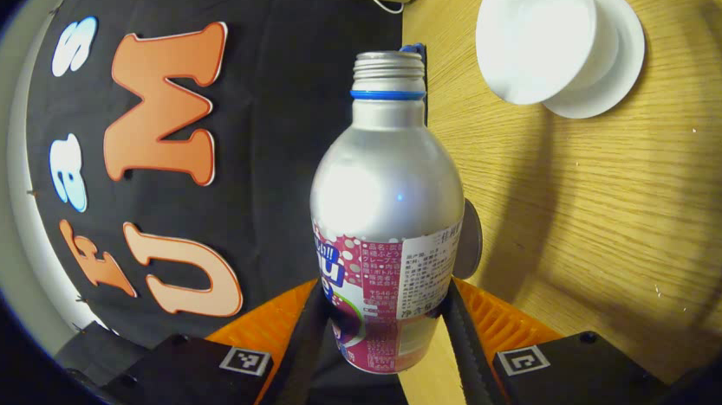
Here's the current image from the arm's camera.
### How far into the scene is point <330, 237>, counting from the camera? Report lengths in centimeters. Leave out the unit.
10.2

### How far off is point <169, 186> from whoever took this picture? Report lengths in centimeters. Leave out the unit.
52.2

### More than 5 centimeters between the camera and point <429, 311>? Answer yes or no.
Yes.

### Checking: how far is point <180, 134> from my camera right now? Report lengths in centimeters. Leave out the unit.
49.4

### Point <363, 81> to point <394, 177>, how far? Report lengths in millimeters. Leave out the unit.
42

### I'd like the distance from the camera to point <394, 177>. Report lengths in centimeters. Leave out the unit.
9.0

